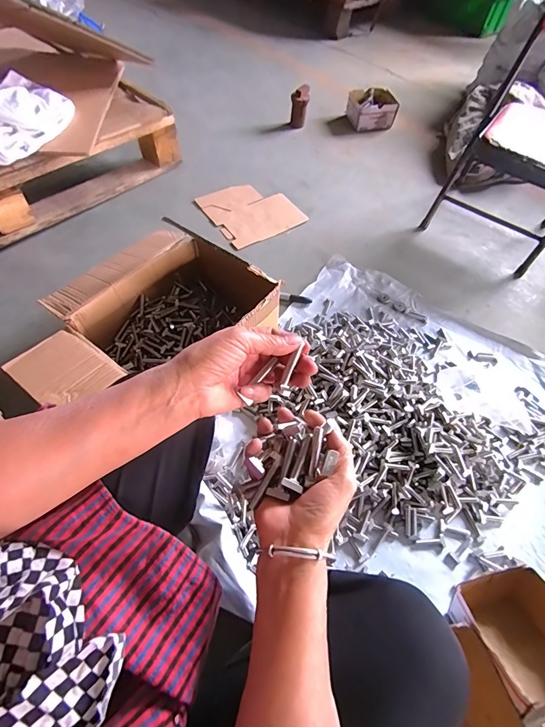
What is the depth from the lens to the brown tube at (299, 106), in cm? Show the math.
Edge pixels: (300, 85), (298, 129)
Physical size across the line of sight ≈ 16.3 cm
Size in pixels = sqrt((300 - 298)^2 + (129 - 85)^2) = 44 px
Focal length ≈ 360 px
Distance from the camera = focal length * physical size / size in pixels = 360 * 16.3 / 44 = 133.4 cm
